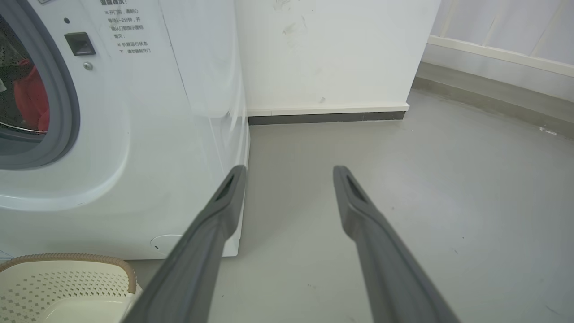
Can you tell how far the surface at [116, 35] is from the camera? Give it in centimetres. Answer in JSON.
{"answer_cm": 20.1}

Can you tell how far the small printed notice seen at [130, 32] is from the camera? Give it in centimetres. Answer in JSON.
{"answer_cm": 20.1}

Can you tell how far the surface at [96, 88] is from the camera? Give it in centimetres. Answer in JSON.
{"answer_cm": 25.4}

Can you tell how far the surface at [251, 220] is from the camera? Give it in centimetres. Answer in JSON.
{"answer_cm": 62.3}

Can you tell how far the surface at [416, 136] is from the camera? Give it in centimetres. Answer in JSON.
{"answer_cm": 90.7}

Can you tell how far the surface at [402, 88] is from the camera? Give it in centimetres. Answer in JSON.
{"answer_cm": 89.8}

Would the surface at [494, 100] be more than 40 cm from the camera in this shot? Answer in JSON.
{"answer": true}

